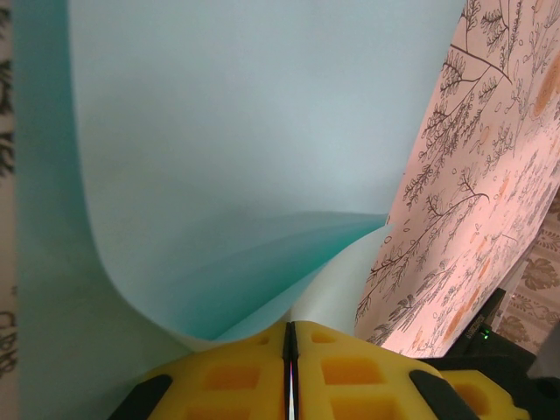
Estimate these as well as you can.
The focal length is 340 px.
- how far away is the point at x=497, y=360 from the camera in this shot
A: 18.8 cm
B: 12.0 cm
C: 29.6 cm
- B: 12.0 cm
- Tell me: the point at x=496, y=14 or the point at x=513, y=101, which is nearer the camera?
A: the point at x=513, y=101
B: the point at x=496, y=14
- B: the point at x=496, y=14
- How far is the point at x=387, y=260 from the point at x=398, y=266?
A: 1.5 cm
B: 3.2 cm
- A: 1.5 cm
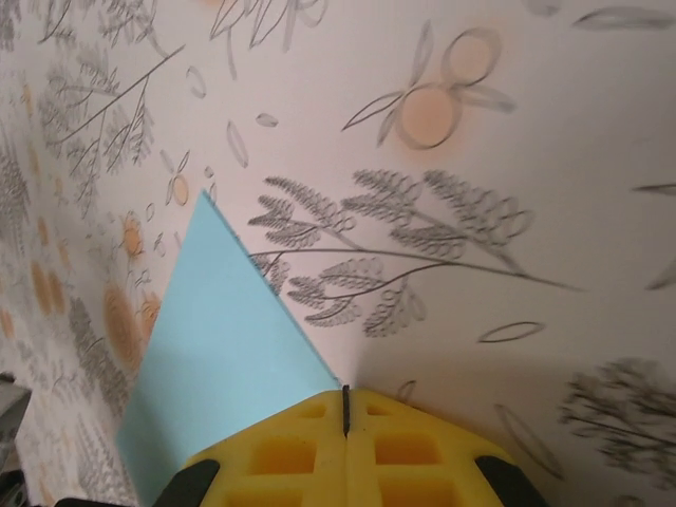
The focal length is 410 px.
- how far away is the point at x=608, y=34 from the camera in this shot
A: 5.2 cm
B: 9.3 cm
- A: 5.2 cm
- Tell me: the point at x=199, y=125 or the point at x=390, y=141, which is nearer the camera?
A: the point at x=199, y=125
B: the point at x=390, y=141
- B: the point at x=390, y=141
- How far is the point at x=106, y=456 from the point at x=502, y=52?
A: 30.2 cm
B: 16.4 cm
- A: 30.2 cm
